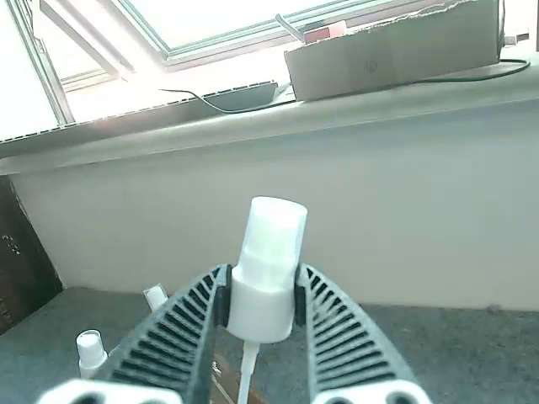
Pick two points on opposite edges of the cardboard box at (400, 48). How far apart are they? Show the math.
Real size ≈ 17.5 cm
Edges: (290, 72), (498, 27)
Size in pixels = √((498 - 290)² + (72 - 27)²) = 213 px
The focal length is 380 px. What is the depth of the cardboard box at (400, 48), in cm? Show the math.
Distance = focal length × real size / size in pixels = 380 × 17.5 / 213 = 31.2 cm
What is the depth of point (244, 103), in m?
0.423
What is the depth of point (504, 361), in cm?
36.2
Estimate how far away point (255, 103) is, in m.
0.422
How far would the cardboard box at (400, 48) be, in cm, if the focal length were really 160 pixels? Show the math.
Distance = focal length × real size / size in pixels = 160 × 17.5 / 213 = 13.1 cm
